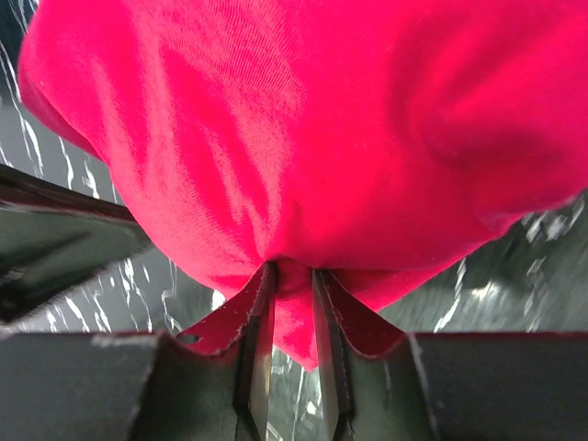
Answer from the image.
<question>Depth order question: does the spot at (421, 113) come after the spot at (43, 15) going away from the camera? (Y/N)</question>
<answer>N</answer>
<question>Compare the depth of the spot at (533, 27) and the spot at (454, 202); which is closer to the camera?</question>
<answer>I'd say the spot at (533, 27).</answer>
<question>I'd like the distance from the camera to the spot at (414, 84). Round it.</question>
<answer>The depth is 4 inches.</answer>
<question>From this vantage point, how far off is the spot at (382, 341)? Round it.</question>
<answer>About 3 inches.</answer>
